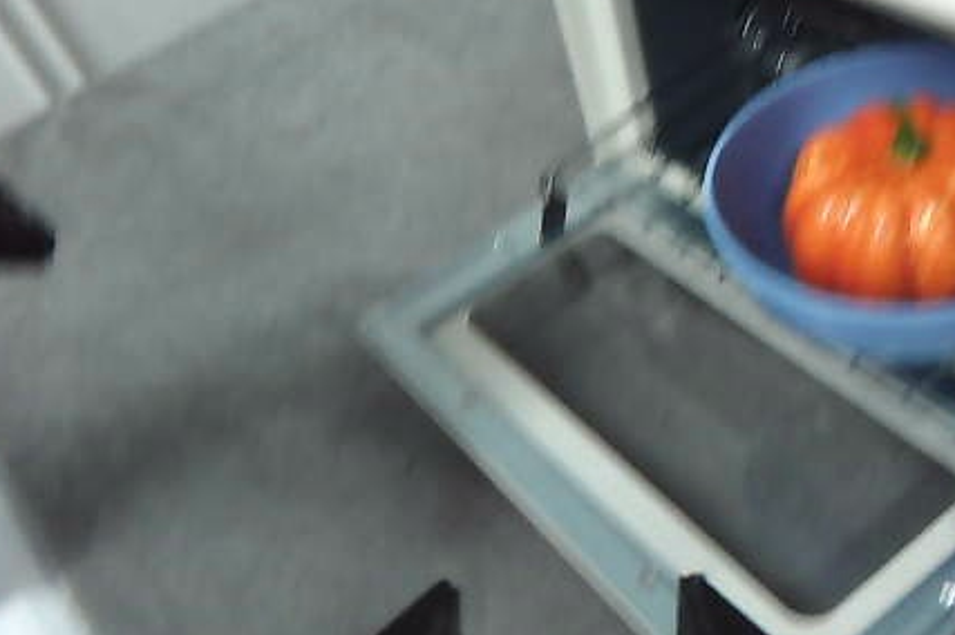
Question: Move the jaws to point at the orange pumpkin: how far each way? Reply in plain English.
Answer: 11.0 cm to the right and 0.4 cm up.

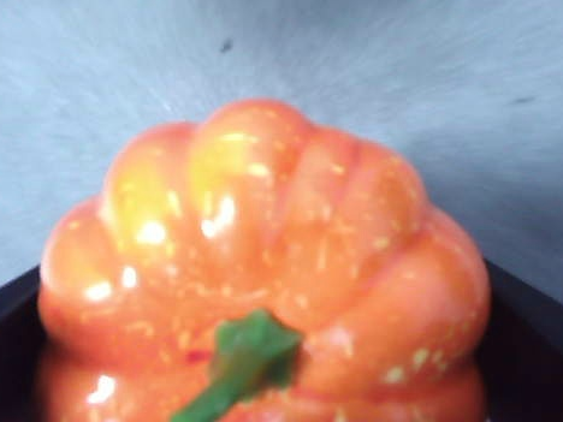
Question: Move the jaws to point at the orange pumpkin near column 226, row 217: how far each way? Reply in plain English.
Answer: 0.6 cm to the left and 3.3 cm up.

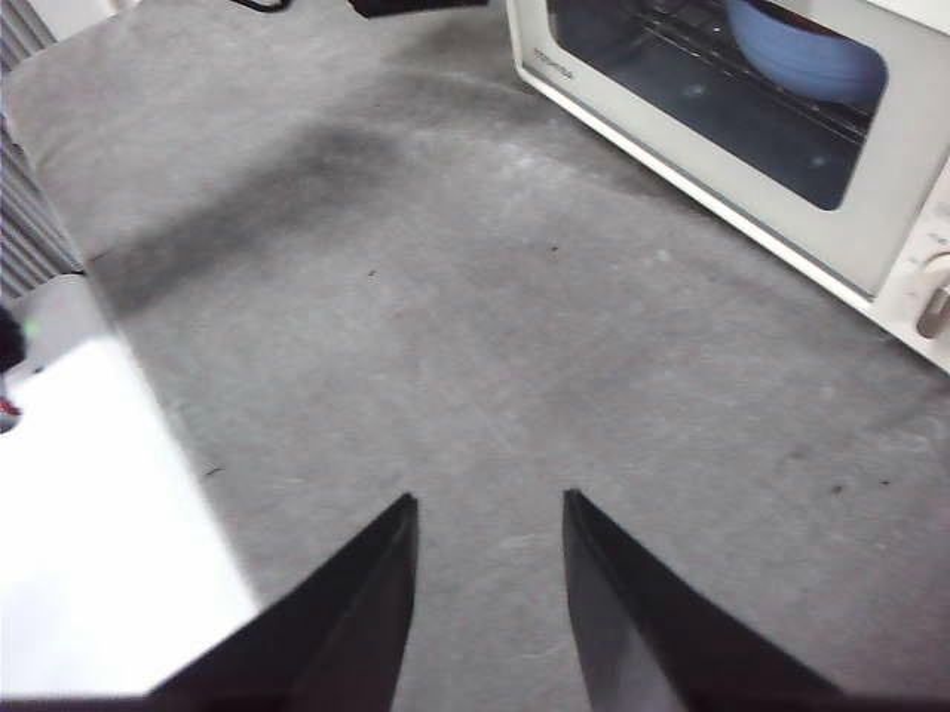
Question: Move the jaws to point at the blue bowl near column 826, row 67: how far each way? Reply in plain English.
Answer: 14.4 cm to the right and 8.3 cm up.

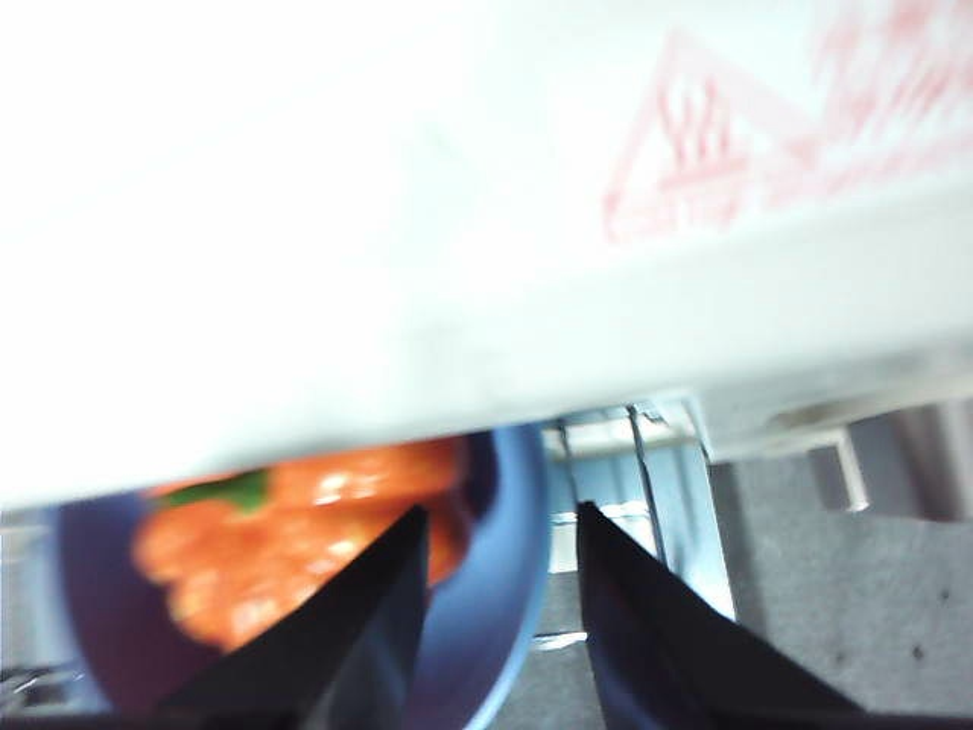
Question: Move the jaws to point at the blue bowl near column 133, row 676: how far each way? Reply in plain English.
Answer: 9.2 cm to the left and 6.2 cm down.

